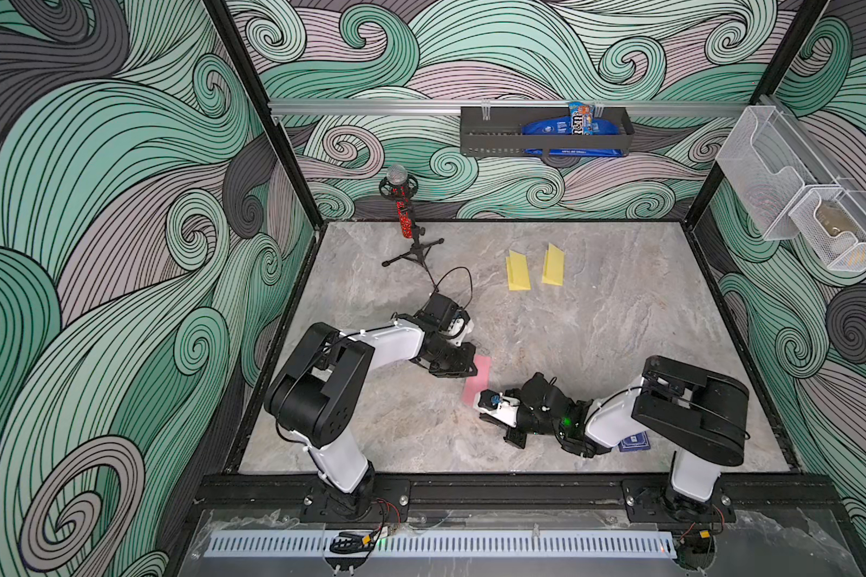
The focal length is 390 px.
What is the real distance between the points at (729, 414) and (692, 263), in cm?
74.9
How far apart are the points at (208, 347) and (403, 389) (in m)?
0.404
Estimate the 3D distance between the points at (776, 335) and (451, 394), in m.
0.768
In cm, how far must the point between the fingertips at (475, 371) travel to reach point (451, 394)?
7.5
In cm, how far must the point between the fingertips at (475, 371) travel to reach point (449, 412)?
10.7
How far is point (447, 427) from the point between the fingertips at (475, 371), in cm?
13.5
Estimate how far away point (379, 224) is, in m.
1.241
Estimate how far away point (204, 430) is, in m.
0.780
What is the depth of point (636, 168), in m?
1.128
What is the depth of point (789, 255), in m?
0.882
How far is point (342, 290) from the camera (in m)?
1.070
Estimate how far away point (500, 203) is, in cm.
122.4
